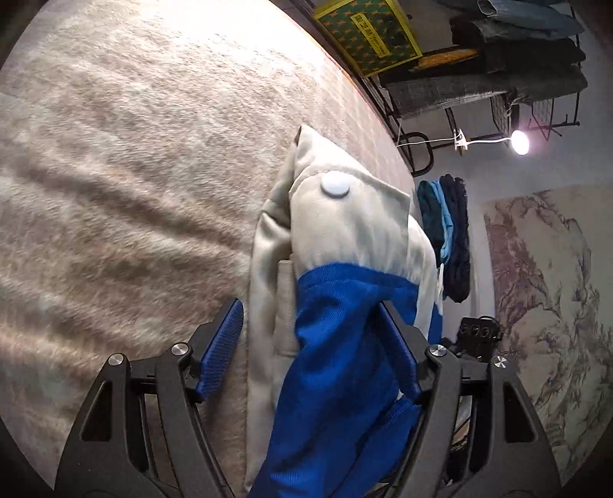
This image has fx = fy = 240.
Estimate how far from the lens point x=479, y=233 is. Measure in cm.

127.7 cm

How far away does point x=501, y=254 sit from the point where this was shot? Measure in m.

1.129 m

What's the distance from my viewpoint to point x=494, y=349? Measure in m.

0.258 m

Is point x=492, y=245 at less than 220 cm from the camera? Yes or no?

yes

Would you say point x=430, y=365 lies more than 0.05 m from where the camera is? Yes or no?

yes

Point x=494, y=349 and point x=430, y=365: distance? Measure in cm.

33.7 cm

